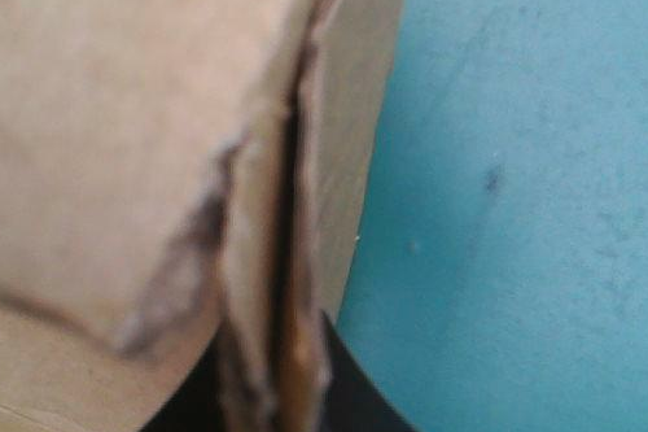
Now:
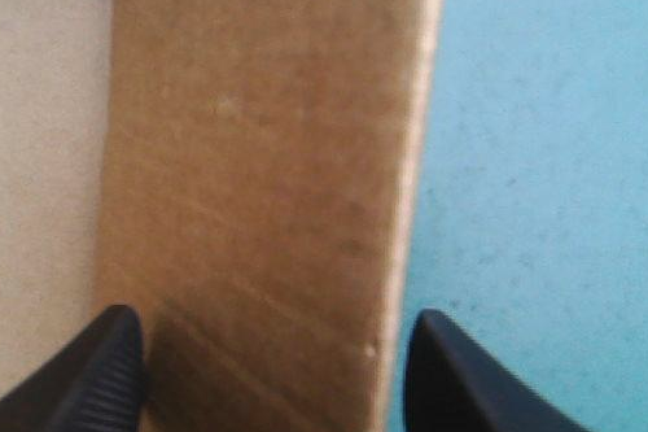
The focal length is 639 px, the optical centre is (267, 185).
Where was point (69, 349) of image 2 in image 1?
on the gripper
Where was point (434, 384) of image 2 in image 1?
on the gripper
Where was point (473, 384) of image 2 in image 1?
on the gripper
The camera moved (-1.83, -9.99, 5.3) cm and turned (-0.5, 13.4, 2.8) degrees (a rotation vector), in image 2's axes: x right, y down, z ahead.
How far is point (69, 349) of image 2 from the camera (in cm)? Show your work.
Same point in image 1: it moves with the camera, so can't triangulate
Depth by eye ≈ 9.9 cm
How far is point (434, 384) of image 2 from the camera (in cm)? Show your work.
Same point in image 1: it moves with the camera, so can't triangulate
Depth by eye ≈ 10.3 cm
